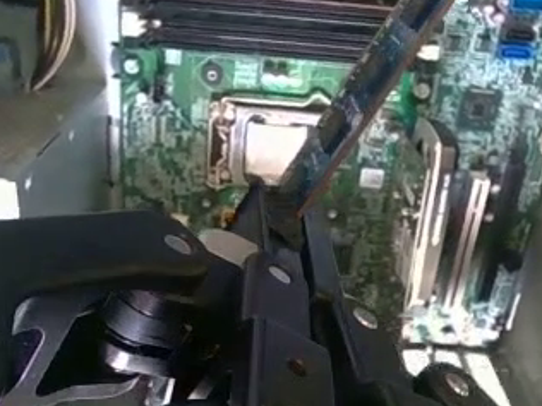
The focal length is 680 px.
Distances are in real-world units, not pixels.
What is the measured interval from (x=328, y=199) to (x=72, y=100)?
0.153 metres

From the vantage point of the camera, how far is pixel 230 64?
37.1cm

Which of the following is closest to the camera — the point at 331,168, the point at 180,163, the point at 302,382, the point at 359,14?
the point at 302,382

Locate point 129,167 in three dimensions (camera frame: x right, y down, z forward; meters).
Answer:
(-0.082, -0.020, 0.394)

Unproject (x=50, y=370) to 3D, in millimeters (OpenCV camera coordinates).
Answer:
(-33, 25, 98)

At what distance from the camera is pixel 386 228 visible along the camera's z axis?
16.08 inches

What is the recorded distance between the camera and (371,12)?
352mm

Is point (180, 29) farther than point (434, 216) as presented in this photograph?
Yes

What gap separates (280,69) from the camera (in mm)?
371

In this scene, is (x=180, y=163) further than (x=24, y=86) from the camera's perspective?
Yes

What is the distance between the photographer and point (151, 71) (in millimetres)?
373

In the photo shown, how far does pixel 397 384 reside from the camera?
0.324ft

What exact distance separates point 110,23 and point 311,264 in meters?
0.272

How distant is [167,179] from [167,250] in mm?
295

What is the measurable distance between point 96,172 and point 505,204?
0.763 feet

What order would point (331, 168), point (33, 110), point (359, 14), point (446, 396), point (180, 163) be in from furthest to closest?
point (180, 163) > point (359, 14) > point (33, 110) > point (331, 168) > point (446, 396)

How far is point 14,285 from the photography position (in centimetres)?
8.2

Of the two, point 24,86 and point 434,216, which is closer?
point 434,216

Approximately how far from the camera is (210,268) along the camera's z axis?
11.6cm

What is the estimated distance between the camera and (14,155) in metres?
0.270

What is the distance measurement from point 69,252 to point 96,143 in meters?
0.286

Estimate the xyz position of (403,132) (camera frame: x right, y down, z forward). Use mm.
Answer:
(72, -37, 372)

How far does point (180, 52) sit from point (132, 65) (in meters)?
0.027
